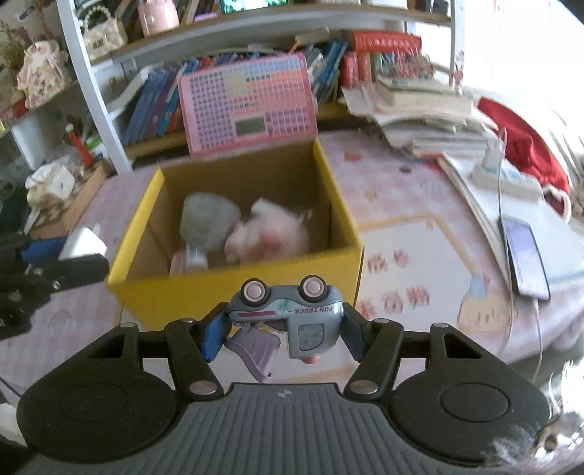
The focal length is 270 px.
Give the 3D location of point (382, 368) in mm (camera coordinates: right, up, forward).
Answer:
(26, -33, 63)

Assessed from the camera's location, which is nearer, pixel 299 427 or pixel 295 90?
pixel 299 427

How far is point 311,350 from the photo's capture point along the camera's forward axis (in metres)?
0.12

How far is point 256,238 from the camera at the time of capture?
0.32 m

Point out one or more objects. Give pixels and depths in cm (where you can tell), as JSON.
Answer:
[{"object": "pink plush toy", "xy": [270, 233], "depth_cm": 30.3}, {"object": "phone", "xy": [525, 251]}, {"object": "pink keyboard toy", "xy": [247, 106], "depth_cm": 59.3}, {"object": "pale blue toy truck", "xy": [288, 310], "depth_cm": 11.9}, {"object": "yellow cardboard box", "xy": [350, 233], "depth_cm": 23.8}, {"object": "pale bottle", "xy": [205, 223], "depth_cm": 35.5}]

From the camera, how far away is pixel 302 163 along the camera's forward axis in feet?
1.27

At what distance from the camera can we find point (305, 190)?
1.390 feet

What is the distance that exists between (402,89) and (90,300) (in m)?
0.74

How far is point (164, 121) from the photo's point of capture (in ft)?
2.15

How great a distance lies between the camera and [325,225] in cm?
35.6

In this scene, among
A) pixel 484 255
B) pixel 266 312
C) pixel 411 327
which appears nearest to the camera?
pixel 266 312

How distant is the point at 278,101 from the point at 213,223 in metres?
0.40

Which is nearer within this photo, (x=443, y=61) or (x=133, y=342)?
(x=133, y=342)

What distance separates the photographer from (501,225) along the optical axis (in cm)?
34.1

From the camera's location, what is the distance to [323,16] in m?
0.54

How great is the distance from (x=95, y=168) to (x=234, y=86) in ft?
1.49

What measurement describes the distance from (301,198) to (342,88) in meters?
0.41

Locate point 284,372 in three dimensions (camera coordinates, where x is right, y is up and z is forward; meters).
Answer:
(0.002, -0.137, 0.269)
